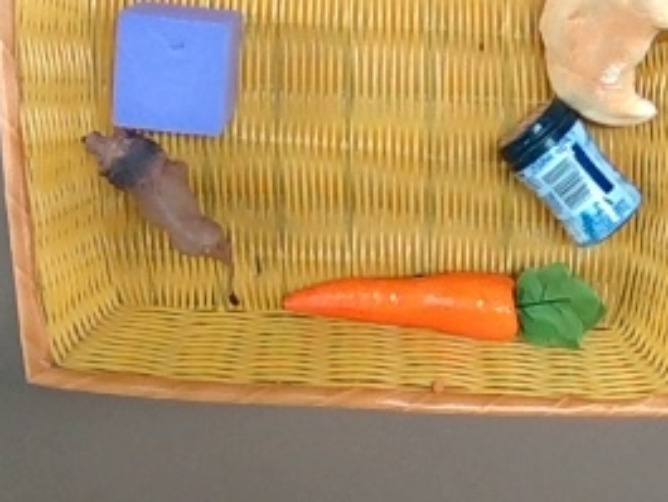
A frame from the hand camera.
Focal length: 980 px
Q: What's the z-distance of point [291, 235] from the camera? Answer in cm.
A: 60.3 cm
Q: please estimate depth for the yellow tray at [364, 384]
Answer in cm.
A: 56.4 cm
Q: please estimate depth for point [389, 296]
Answer in cm.
A: 58.9 cm
Q: depth from camera for point [296, 437]
Answer in cm.
A: 63.2 cm
